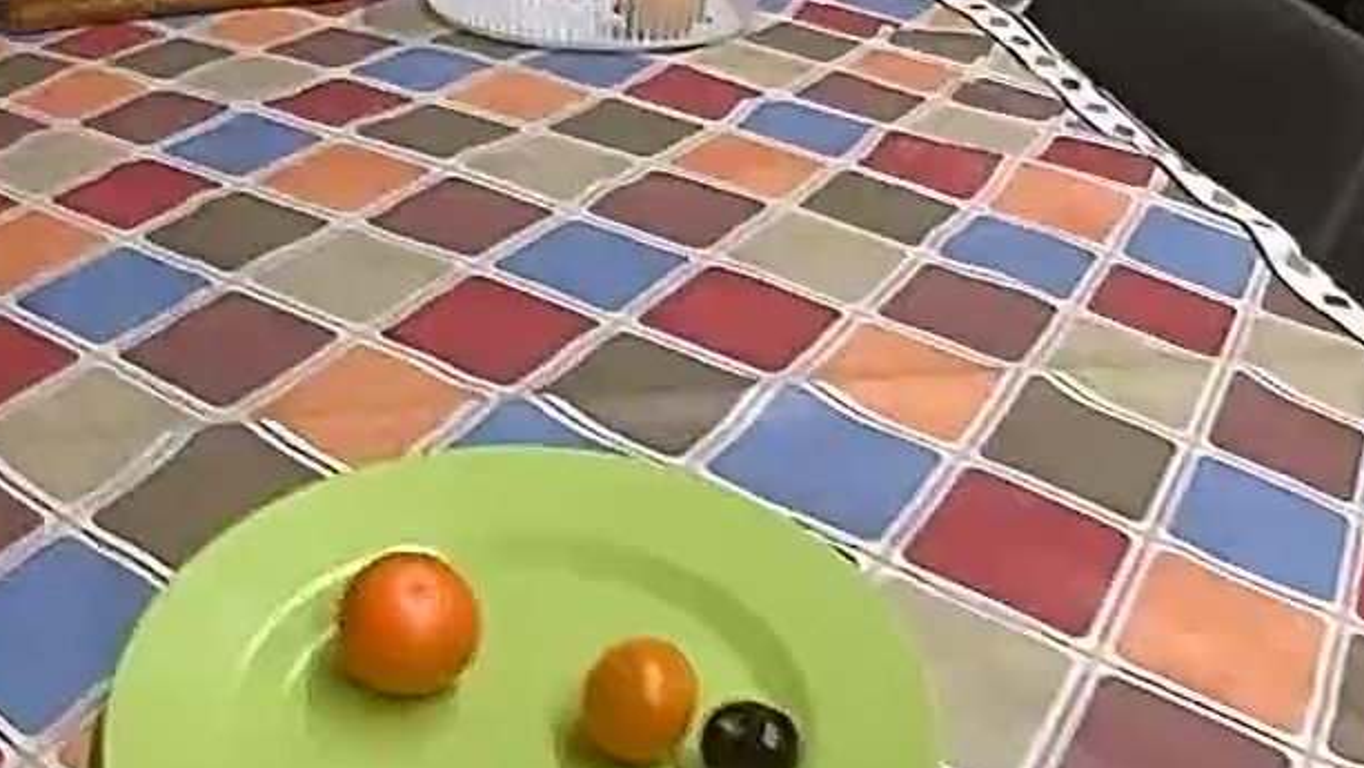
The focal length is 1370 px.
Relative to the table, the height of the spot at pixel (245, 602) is 17 mm.
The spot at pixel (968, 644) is 0 mm above the table.
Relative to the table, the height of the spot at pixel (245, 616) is 16 mm.
